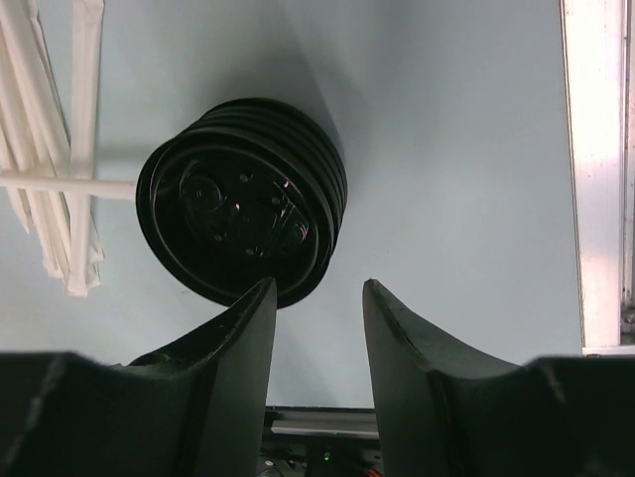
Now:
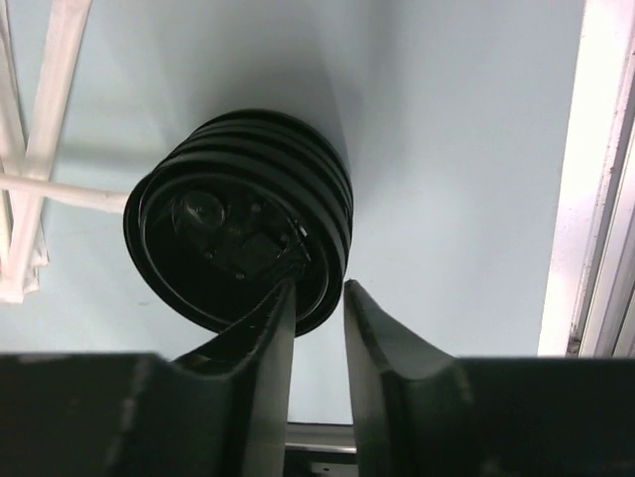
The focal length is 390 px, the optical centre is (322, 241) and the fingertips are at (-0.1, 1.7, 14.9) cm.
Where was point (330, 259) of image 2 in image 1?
[319, 223]
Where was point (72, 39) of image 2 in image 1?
[93, 52]
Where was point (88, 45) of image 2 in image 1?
[106, 54]
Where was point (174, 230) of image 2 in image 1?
[184, 217]
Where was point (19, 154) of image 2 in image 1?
[67, 160]
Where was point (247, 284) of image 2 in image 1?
[254, 262]
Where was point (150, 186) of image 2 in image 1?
[155, 168]
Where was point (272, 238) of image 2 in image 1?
[266, 203]
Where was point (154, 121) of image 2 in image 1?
[167, 118]
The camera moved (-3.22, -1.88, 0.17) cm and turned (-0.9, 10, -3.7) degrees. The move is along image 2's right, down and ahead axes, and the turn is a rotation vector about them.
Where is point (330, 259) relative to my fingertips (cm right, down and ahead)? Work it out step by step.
Match in image 1: (319, 223)
Lens distortion: small
Corrected for the turn = (319, 223) rotated by (0.9, -10, 3.7) degrees = (252, 214)
Shift in x = 252 - 330 = -78 px
Pixels from centre = 252 - 322 = -70 px
Depth = (focal length * move right - pixels from centre * move ahead) / shift = (390 * (-3.22) - (-70) * 0.17) / (-78) = (-1255.8 - (-11.9)) / (-78) = -1243.9 / (-78) = 15.9 cm
Right of the camera = (x - centre x) * depth / focal length = (330 - 322) * 15.9 / 390 = 0.3 cm
Down from the camera = (y - centre y) * depth / focal length = (259 - 241) * 15.9 / 390 = 0.7 cm
Offset = (right, down, depth) - fingertips = (0.3, 0.7, 15.9) - (-0.1, 1.7, 14.9) = (0.4, -1.0, 1.0) cm
Would closing now pinch that exact spot? maybe
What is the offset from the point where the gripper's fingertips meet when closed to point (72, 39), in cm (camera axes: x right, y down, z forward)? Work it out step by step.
Match in image 1: (93, 52)
Lens distortion: small
Corrected for the turn = (93, 52) rotated by (0.9, -10, 3.7) degrees = (3, 0)
Shift in x = 3 - 72 = -69 px
Pixels from centre = 3 - 322 = -319 px
Depth = (focal length * move right - pixels from centre * move ahead) / shift = (390 * (-3.22) - (-319) * 0.17) / (-69) = (-1255.8 - (-54.23)) / (-69) = -1201.57 / (-69) = 17.4 cm
Right of the camera ~ -11.3 cm
Down from the camera ~ -9.1 cm
Offset = (right, down, depth) - fingertips = (-11.3, -9.1, 17.4) - (-0.1, 1.7, 14.9) = (-11.2, -10.8, 2.5) cm
Would closing now pinch that exact spot? no
